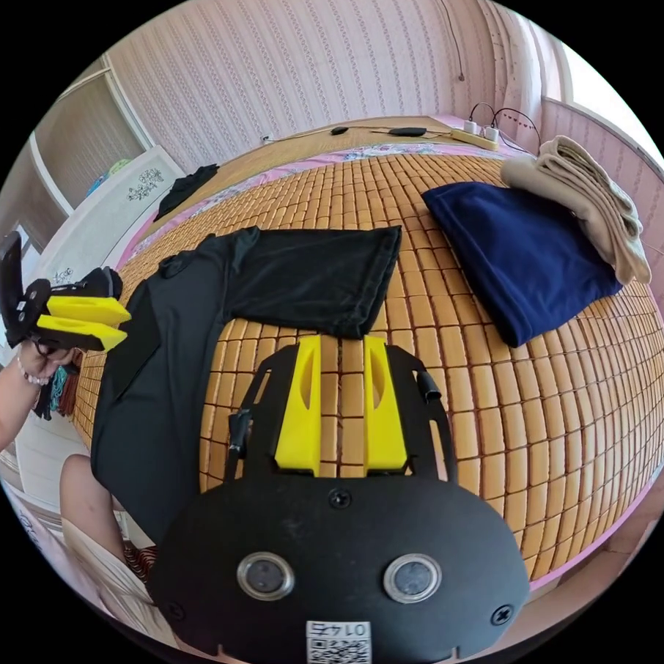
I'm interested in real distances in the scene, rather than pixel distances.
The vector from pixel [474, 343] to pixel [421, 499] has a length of 20 centimetres.
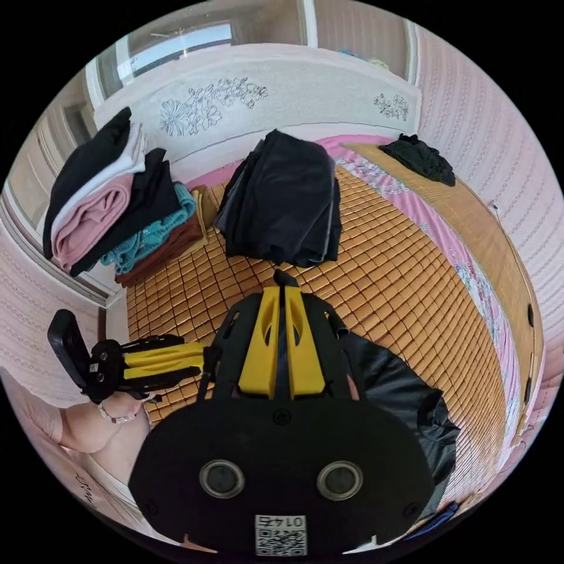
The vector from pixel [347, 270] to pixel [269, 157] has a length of 38 centimetres.
